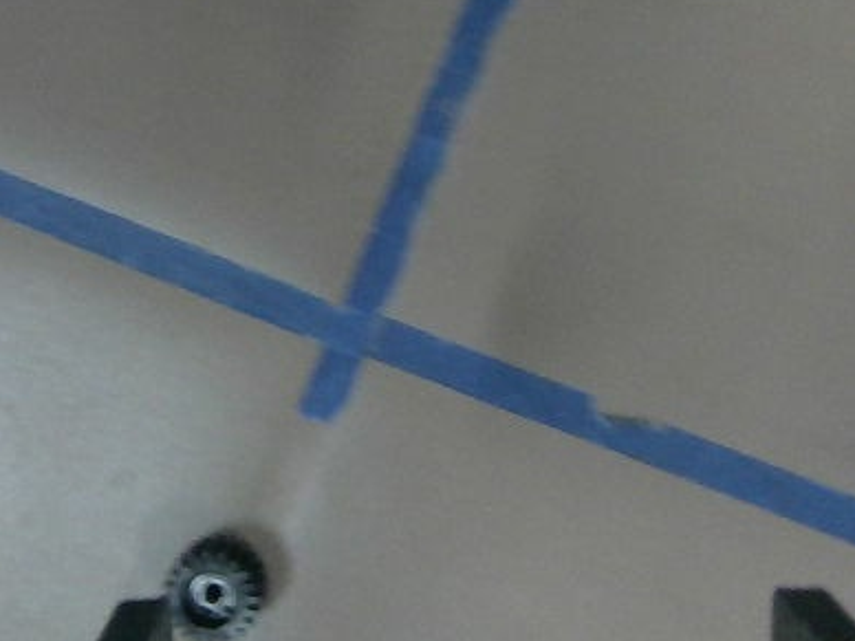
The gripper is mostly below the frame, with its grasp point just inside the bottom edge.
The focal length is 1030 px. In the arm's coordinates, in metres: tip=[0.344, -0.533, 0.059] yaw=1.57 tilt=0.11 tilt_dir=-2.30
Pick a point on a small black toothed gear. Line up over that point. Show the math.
Small black toothed gear: pixel (217, 584)
Where the gripper would land: (469, 500)
Error right in the picture ≈ -0.058 m
Error up in the picture ≈ -0.019 m
Picture right, in the arm's axes = (cos(yaw), sin(yaw)) = (cos(1.57), sin(1.57)) = (0.001, 1.000)
Picture up, in the arm's axes = (-sin(yaw), cos(yaw)) = (-1.000, 0.001)
Move = error right × picture right + error up × picture up = -0.058 × (0.001, 1.000) + (-0.019) × (-1.000, 0.001) = (0.019, -0.058) m
Goal = tip + move = (0.344, -0.533) + (0.019, -0.058) = (0.363, -0.591) m
Length of the move = √(0.019² + (-0.058)²) = 0.061 m
Already lined up (within 0.02 m)? 0.061 ≥ 0.02, so no
